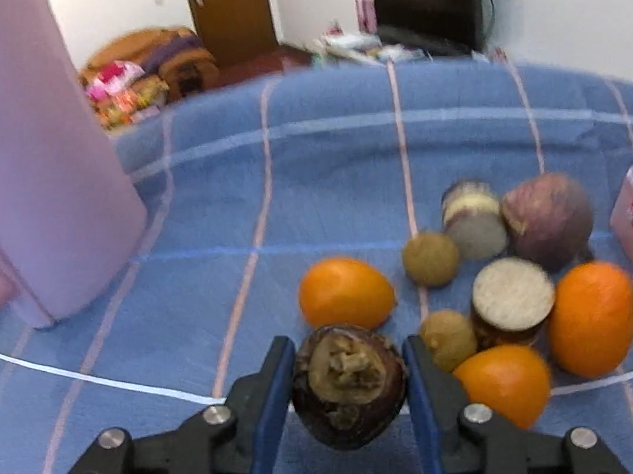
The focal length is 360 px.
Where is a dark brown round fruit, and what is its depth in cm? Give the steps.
Position in the image: (349, 377)
Opposite edges: (294, 367), (400, 408)
Span in the image = √((400 - 294)² + (408 - 367)²) = 114 px
Actual span ≈ 3.4 cm
Depth = focal length · actual span / span in the image = 360 · 3.4 / 114 = 10.7 cm
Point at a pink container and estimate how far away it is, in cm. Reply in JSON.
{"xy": [58, 183], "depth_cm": 15.6}
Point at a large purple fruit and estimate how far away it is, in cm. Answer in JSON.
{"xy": [549, 212], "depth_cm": 14.5}
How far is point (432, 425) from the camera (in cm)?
7.4
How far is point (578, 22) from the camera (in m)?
0.869
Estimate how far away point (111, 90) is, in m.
2.329
